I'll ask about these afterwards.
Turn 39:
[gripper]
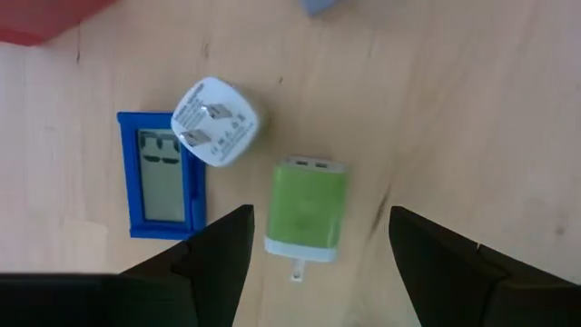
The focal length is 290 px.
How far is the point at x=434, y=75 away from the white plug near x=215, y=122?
about 102mm
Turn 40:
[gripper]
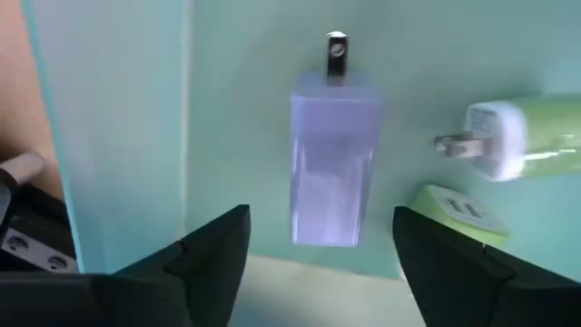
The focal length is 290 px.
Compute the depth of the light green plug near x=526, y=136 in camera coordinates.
about 108mm
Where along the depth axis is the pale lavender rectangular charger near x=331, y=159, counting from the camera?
about 101mm
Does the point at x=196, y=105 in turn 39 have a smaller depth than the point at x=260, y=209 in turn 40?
yes
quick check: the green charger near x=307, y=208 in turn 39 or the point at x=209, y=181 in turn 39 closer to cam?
the green charger near x=307, y=208 in turn 39
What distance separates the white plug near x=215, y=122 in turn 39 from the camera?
about 111mm
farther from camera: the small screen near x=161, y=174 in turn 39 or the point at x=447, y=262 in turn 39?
the small screen near x=161, y=174 in turn 39
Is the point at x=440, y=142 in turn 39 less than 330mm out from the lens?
yes
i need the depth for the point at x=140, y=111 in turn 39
about 150mm
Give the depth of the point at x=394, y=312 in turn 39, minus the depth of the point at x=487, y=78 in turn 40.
33mm
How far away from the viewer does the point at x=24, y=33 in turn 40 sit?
about 125mm
